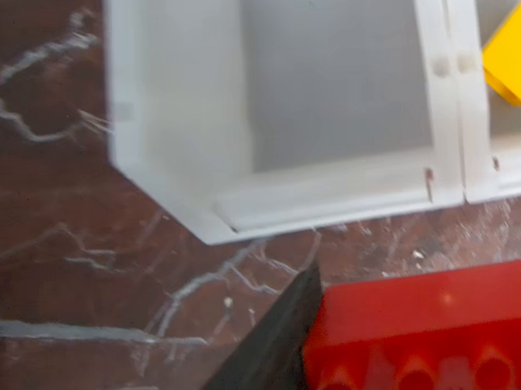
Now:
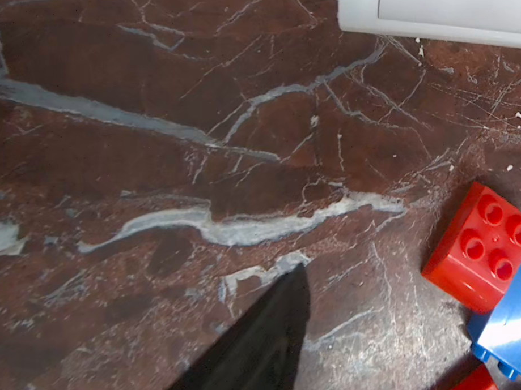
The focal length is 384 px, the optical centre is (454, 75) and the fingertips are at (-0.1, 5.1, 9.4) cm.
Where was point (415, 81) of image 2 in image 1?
[312, 246]
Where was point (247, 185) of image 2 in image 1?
[183, 369]
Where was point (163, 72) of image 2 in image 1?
[103, 288]
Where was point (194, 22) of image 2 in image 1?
[119, 240]
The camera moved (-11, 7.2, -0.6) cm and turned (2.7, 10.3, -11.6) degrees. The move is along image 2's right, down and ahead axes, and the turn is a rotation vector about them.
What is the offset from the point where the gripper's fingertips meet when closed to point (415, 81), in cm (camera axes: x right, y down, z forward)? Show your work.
Same point in image 1: (312, 246)
Lens distortion: small
Corrected for the turn = (312, 246) rotated by (-2.7, -10.3, 11.6) degrees = (184, 243)
Disparity in x = 184 − 415 = -231 px
Pixels from centre = 184 − 454 = -270 px
Depth = (focal length × move right − pixels from centre × move ahead) / disparity = (384 × (-11) − (-270) × (-0.6)) / (-231) = (-4224 − 162) / (-231) = -4386 / (-231) = 19.0 cm
Right of the camera = (x − centre x) × depth / focal length = (415 − 454) × 19.0 / 384 = -1.9 cm
Down from the camera = (y − centre y) × depth / focal length = (81 − 75) × 19.0 / 384 = 0.3 cm
Offset = (right, down, depth) − fingertips = (-1.9, 0.3, 19.0) − (-0.1, 5.1, 9.4) = (-1.8, -4.8, 9.6) cm
Would closing now pinch that exact spot? no
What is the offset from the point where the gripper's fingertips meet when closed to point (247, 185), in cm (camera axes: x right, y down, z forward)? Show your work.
Same point in image 1: (183, 369)
Lens distortion: small
Corrected for the turn = (183, 369) rotated by (-2.7, -10.3, 11.6) degrees = (-25, 375)
Disparity in x = -25 − 247 = -272 px
Pixels from centre = -25 − 454 = -479 px
Depth = (focal length × move right − pixels from centre × move ahead) / disparity = (384 × (-11) − (-479) × (-0.6)) / (-272) = (-4224 − 287.4) / (-272) = -4511.4 / (-272) = 16.6 cm
Right of the camera ≈ -9.0 cm
Down from the camera ≈ 4.5 cm
Offset = (right, down, depth) − fingertips = (-9.0, 4.5, 16.6) − (-0.1, 5.1, 9.4) = (-8.9, -0.6, 7.2) cm
Would closing now pinch that exact spot? no
